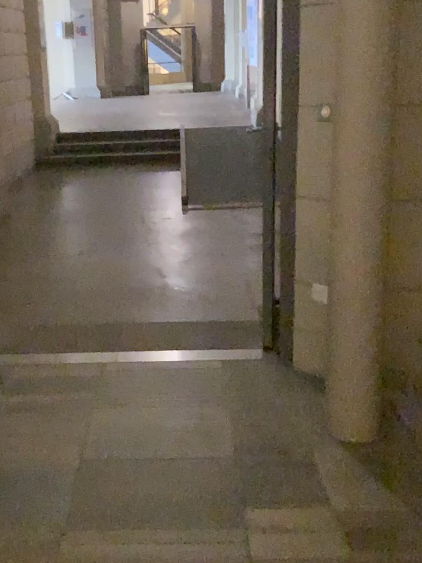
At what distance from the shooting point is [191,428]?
11.7ft

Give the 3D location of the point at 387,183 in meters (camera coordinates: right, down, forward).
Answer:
(0.75, -0.41, 3.81)

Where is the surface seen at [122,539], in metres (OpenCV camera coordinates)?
(-0.28, 0.83, 2.75)

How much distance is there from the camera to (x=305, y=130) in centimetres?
395

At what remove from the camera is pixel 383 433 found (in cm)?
347

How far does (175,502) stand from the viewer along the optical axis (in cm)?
298

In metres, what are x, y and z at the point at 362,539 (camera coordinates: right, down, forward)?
(0.48, 0.81, 2.75)

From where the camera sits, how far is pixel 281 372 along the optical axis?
13.6 feet

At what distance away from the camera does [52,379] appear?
13.4 ft

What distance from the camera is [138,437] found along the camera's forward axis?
3.48m

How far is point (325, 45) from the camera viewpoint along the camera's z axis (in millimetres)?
3672

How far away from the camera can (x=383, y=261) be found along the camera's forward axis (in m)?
3.95
